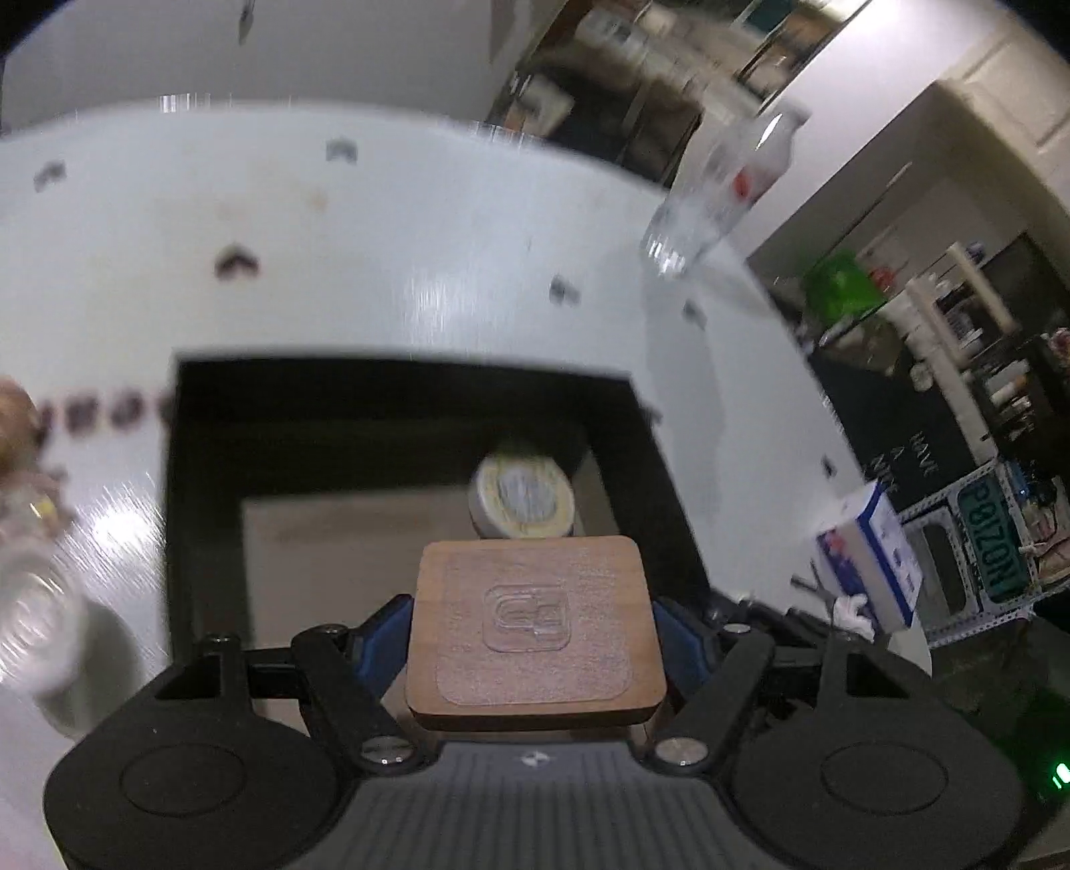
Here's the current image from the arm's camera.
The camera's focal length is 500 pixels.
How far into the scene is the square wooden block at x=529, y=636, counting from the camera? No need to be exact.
About 13 centimetres.
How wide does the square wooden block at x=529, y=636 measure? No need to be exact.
About 6 centimetres, judging by the image.
